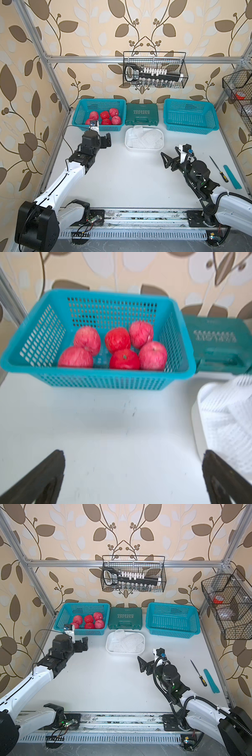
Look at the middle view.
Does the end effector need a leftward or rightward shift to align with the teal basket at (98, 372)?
left
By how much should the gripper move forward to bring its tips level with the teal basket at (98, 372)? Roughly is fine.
16 cm
